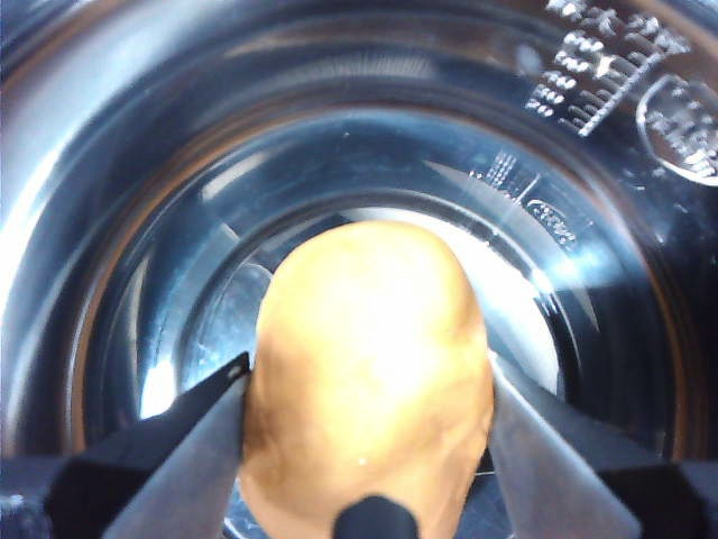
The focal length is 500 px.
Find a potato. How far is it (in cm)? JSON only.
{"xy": [368, 371], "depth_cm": 9.5}
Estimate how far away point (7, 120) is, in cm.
10.1
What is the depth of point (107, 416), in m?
0.155
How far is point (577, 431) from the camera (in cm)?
9.1
